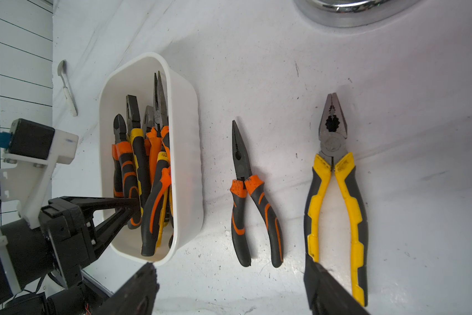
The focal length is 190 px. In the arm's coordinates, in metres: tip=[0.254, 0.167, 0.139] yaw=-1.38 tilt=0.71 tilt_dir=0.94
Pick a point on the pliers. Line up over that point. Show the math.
Pliers: pixel (332, 158)
Going straight down, the gripper lands at: (290, 220)
Error right in the picture ≈ 0.042 m
Error up in the picture ≈ 0.062 m
Picture right, in the arm's axes = (cos(yaw), sin(yaw)) = (cos(-1.38), sin(-1.38)) = (0.190, -0.982)
Picture up, in the arm's axes = (-sin(yaw), cos(yaw)) = (0.982, 0.190)
Move = error right × picture right + error up × picture up = 0.042 × (0.190, -0.982) + 0.062 × (0.982, 0.190) = (0.069, -0.029) m
Goal = tip + move = (0.254, 0.167) + (0.069, -0.029) = (0.323, 0.138) m
Distance to move = √(0.069² + (-0.029)²) = 0.075 m
Already lined up (within 0.02 m)? 0.075 ≥ 0.02, so no
